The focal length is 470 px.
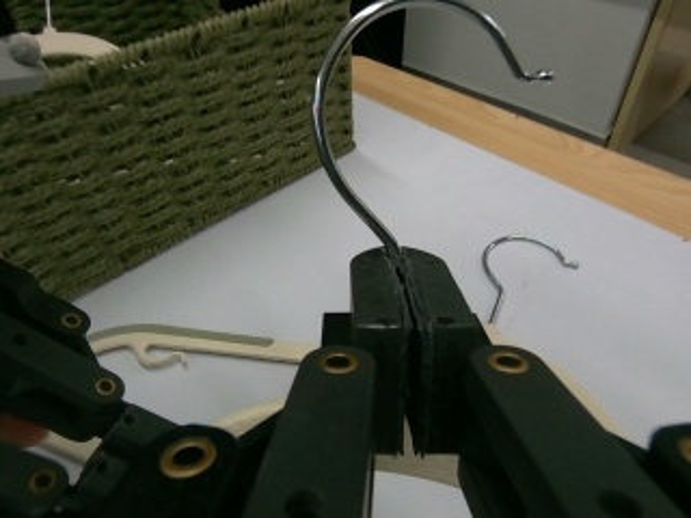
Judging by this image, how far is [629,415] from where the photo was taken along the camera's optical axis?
20.3 centimetres

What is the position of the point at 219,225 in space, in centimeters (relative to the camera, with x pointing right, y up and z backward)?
(-8.4, 2.2, -31.5)

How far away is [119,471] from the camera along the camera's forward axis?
117 millimetres

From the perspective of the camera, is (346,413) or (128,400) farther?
(128,400)

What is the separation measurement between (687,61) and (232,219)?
5.413ft

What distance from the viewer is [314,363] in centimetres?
7.2

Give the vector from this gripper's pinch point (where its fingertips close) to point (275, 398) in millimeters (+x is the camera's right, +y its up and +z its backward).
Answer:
(-44, -59, -108)

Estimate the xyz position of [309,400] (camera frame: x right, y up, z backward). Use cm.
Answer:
(-0.5, -1.9, -6.3)

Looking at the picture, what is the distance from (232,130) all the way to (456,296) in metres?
0.234

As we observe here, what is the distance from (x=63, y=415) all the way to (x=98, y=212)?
0.161 meters

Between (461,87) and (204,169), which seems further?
(461,87)

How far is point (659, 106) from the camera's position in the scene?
141.2 centimetres

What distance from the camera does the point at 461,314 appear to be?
0.270ft

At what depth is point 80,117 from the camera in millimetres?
229

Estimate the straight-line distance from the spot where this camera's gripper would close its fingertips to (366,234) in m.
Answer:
0.187

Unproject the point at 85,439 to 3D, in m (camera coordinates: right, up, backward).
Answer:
(-0.069, -0.048, -0.125)

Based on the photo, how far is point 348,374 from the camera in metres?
0.069

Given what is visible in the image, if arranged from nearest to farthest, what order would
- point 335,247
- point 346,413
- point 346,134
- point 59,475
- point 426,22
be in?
point 346,413
point 59,475
point 335,247
point 346,134
point 426,22

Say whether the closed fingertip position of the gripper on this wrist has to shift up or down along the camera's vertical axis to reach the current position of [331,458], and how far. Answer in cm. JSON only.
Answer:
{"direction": "down", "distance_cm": 1.6}

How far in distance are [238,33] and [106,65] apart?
0.073 m

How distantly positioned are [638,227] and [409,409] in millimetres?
265

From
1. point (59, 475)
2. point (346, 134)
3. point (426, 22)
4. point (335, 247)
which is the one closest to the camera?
point (59, 475)

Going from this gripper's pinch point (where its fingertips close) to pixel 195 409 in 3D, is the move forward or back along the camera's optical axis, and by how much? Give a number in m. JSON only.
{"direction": "forward", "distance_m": 0.109}

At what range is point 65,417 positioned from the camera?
12.5cm

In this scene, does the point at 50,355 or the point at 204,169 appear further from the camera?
the point at 204,169

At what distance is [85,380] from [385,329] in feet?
0.291

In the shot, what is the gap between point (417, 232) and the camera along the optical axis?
297 millimetres
